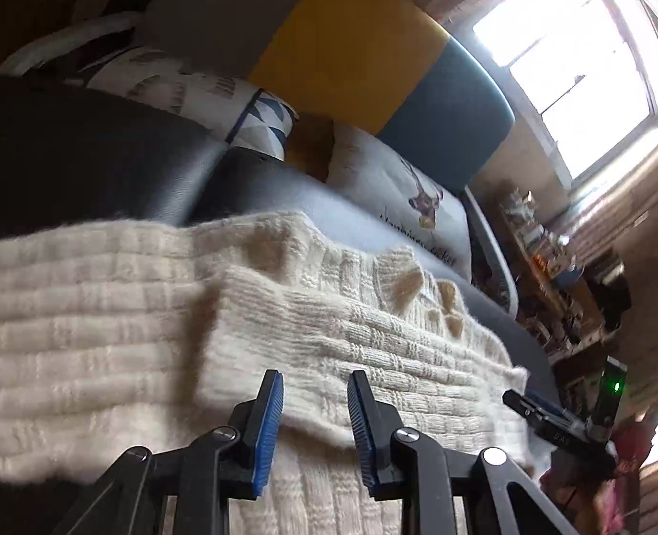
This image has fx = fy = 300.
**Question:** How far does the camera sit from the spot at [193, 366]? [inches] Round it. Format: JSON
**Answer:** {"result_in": 5}

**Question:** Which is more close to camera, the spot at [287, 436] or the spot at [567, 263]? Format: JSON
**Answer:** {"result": "spot at [287, 436]"}

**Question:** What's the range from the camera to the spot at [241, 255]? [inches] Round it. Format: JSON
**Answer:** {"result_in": 7}

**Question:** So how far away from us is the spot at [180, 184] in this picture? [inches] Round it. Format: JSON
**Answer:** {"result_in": 8}

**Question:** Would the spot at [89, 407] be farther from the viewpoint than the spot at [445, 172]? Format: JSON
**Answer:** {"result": false}

